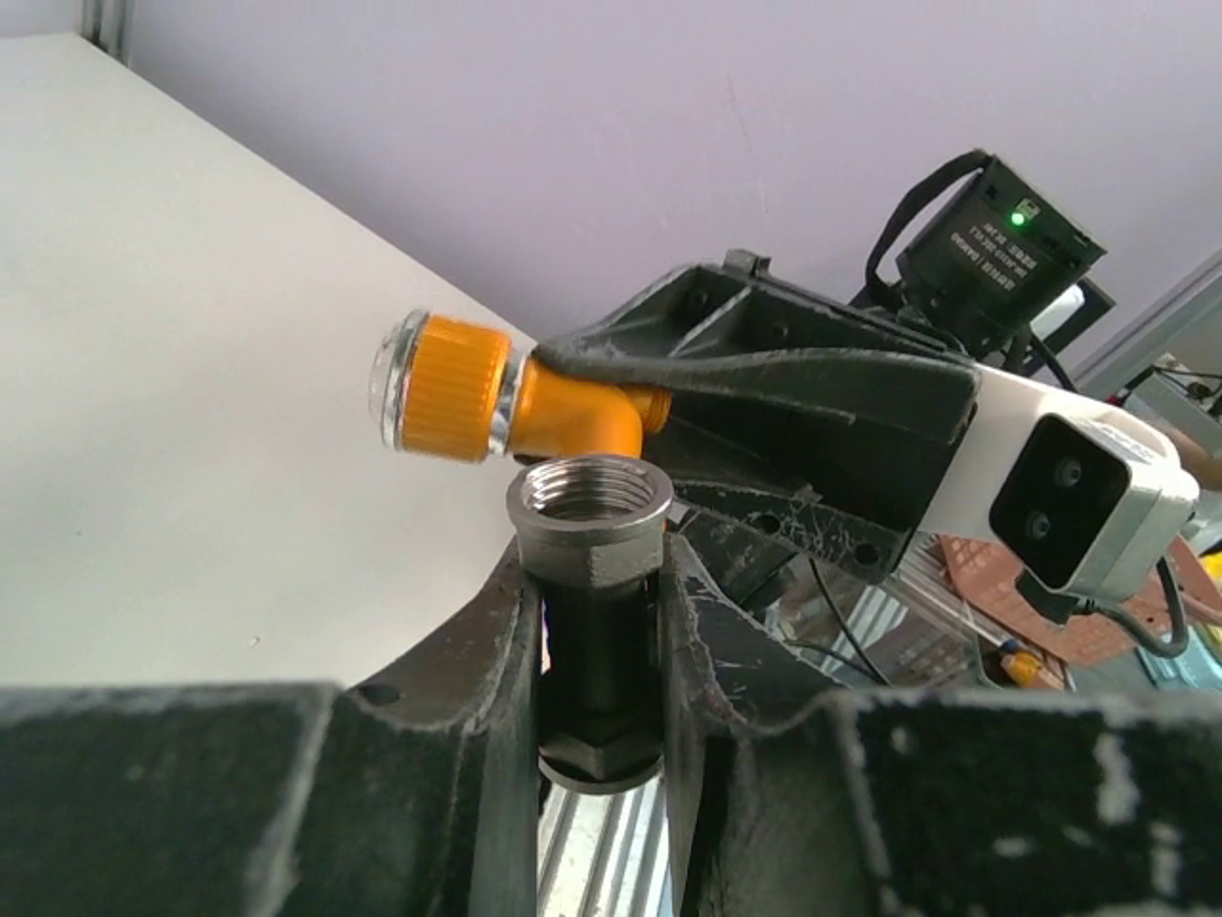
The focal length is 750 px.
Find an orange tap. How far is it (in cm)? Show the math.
Location: (455, 392)
Endpoints: (372, 371), (642, 435)
Apparent size = sqrt((642 - 372)^2 + (435 - 371)^2) = 277 px
Physical size ≈ 7.4 cm
Distance from the camera = focal length * physical size / apparent size = 750 * 7.4 / 277 = 20.0 cm
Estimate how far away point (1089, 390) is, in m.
0.711
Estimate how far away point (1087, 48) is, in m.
0.588
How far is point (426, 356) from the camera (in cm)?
19.2
